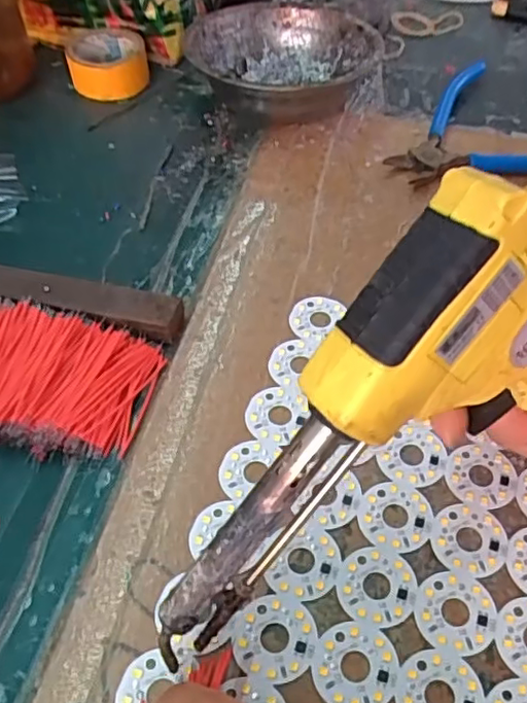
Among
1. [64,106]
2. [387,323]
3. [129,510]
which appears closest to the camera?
[387,323]

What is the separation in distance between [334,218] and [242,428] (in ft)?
0.49

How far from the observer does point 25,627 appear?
0.23 meters

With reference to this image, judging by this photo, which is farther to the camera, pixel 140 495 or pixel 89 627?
pixel 140 495

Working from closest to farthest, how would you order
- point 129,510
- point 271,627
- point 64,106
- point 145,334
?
point 271,627
point 129,510
point 145,334
point 64,106

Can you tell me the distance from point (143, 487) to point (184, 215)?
18.0 centimetres

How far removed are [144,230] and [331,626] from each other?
245 mm

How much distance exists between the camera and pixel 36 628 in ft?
0.76

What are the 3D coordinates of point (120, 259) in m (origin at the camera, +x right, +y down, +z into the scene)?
(-0.078, -0.050, 0.357)

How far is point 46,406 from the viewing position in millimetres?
278

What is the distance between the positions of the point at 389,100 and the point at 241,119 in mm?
111

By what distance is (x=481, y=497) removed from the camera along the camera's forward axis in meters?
0.26

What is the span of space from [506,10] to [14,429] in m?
0.51

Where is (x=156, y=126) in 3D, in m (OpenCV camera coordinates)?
(-0.071, -0.150, 0.437)

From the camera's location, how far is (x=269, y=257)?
1.144 ft

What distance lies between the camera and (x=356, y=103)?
1.480 ft

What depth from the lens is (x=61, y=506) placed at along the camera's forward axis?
0.27 metres

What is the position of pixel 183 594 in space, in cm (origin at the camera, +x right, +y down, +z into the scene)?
(-2.5, 7.6, 19.5)

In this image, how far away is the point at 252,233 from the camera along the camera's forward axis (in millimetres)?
359

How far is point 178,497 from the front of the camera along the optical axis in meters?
0.26

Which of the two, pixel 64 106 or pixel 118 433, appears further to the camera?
pixel 64 106

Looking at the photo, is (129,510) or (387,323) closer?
(387,323)

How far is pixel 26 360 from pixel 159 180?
161mm
